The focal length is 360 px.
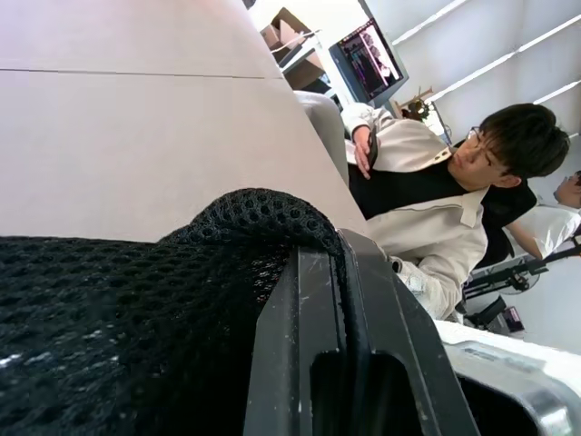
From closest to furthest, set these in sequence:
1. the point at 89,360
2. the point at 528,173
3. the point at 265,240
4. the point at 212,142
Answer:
the point at 89,360 < the point at 265,240 < the point at 212,142 < the point at 528,173

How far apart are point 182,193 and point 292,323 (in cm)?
21.5

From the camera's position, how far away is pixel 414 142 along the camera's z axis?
100.4cm

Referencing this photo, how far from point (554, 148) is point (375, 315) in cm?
100.4

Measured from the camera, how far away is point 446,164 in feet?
3.146

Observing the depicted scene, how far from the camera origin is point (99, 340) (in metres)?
0.064

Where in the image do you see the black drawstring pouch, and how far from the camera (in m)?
(137, 318), 0.069 m

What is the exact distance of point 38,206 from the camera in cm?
16.7

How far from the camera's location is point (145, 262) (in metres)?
0.085

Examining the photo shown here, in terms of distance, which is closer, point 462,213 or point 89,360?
point 89,360

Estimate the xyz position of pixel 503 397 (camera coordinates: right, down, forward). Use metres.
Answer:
(0.047, 0.040, 0.079)

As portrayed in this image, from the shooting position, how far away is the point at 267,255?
9.6 cm

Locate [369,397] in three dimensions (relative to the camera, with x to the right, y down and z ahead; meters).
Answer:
(0.013, 0.031, 0.061)

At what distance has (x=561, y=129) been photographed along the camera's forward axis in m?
0.853

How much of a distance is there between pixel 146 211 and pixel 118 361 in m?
0.175

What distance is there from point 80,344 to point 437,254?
3.111 ft

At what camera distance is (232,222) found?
9.6 centimetres

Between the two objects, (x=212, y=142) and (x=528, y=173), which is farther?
(x=528, y=173)
